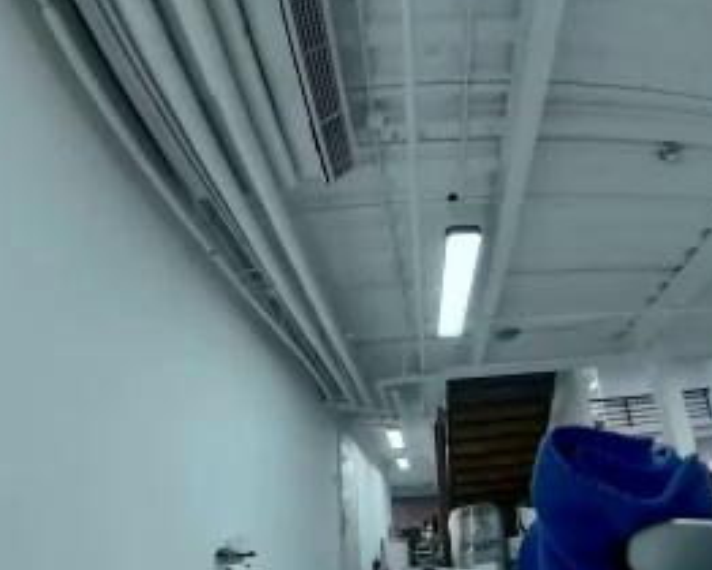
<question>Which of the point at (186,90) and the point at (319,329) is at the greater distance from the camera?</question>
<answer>The point at (319,329)</answer>
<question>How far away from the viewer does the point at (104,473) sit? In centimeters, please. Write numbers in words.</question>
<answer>One hundred twenty-nine centimetres</answer>
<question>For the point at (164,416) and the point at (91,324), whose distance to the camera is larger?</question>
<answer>The point at (164,416)</answer>
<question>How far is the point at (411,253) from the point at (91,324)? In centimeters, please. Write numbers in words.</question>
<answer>One hundred ninety-six centimetres</answer>
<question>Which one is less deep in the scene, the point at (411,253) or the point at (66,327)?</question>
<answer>The point at (66,327)</answer>
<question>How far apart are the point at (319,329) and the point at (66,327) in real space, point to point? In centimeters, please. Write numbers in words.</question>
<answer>One hundred ninety-four centimetres</answer>
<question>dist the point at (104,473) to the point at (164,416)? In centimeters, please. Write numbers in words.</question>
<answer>Forty-five centimetres</answer>
